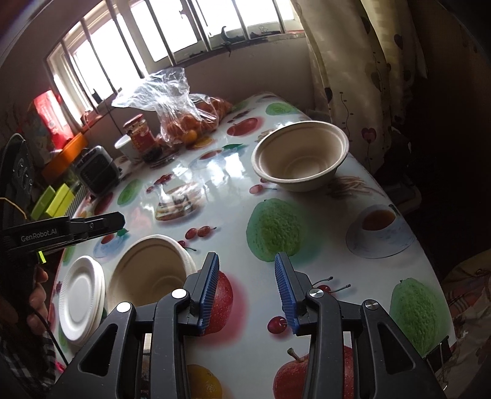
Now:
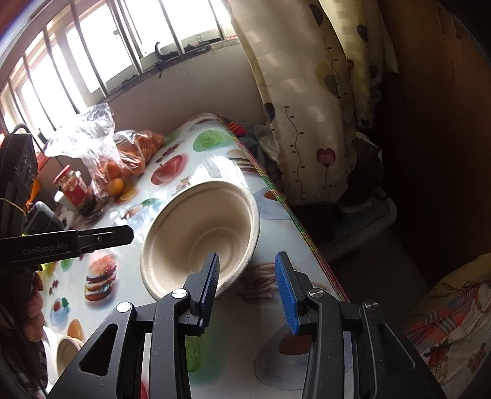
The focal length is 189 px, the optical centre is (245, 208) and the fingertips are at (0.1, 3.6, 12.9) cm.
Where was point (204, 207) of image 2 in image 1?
[298, 140]
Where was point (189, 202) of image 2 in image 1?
[287, 136]
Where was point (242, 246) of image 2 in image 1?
[328, 164]
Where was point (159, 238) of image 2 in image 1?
[264, 155]
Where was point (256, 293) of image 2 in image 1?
[340, 192]
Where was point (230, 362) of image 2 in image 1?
[327, 239]
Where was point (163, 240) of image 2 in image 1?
[266, 157]
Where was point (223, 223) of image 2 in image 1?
[311, 153]
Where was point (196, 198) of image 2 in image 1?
[292, 133]
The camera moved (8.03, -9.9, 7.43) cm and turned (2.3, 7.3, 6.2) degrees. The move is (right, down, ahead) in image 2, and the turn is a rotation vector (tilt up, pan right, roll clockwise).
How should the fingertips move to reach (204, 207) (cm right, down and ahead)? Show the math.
Same point in image 1: (298, 140)
Lens distortion: too large to triangulate
Depth ≈ 20.5 cm
Right of the camera = (x − centre x) × depth / focal length = (204 − 245) × 20.5 / 189 = -4.4 cm
Down from the camera = (y − centre y) × depth / focal length = (207 − 208) × 20.5 / 189 = -0.1 cm
Offset = (right, down, depth) − fingertips = (-4.4, -0.1, 20.5) − (0.1, 3.6, 12.9) = (-4.5, -3.7, 7.6) cm
Between the fingers? no
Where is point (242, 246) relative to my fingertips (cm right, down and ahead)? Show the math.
Same point in image 1: (328, 164)
Lens distortion: too large to triangulate
Depth ≈ 18.1 cm
Right of the camera = (x − centre x) × depth / focal length = (242 − 245) × 18.1 / 189 = -0.3 cm
Down from the camera = (y − centre y) × depth / focal length = (246 − 208) × 18.1 / 189 = 3.6 cm
Offset = (right, down, depth) − fingertips = (-0.3, 3.6, 18.1) − (0.1, 3.6, 12.9) = (-0.4, 0.0, 5.2) cm
Between the fingers? no
